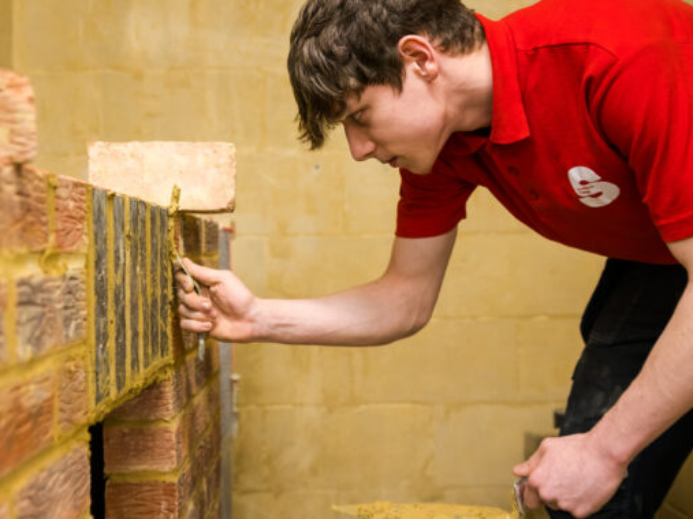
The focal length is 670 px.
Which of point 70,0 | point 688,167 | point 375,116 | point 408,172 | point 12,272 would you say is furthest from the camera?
point 70,0

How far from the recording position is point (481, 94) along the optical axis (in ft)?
4.33

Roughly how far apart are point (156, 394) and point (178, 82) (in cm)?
166

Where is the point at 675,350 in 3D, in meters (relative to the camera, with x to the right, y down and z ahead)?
(0.54, 0.15, 1.16)

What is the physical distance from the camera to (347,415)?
9.17ft

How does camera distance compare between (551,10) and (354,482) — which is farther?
(354,482)

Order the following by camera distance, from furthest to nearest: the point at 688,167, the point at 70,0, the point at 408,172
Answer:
the point at 70,0 → the point at 408,172 → the point at 688,167

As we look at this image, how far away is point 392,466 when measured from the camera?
9.25ft

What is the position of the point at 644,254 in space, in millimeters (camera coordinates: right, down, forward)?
(627, -10, 1479)

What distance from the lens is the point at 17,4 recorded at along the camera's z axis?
262cm

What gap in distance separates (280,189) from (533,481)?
174cm

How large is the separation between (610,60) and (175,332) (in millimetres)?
1017

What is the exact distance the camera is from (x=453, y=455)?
2.83m

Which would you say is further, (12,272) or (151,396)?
(151,396)

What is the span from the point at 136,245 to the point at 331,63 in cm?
50

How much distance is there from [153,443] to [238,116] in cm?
165

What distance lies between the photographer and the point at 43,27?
262 cm

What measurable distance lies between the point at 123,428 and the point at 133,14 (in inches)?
74.7

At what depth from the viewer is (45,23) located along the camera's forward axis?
262cm

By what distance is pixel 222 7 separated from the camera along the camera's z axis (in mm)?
2696

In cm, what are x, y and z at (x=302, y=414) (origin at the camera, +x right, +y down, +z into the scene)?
(-18, 64, 278)

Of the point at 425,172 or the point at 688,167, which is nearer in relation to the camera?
the point at 688,167

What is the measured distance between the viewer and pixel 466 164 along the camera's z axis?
1.49 m
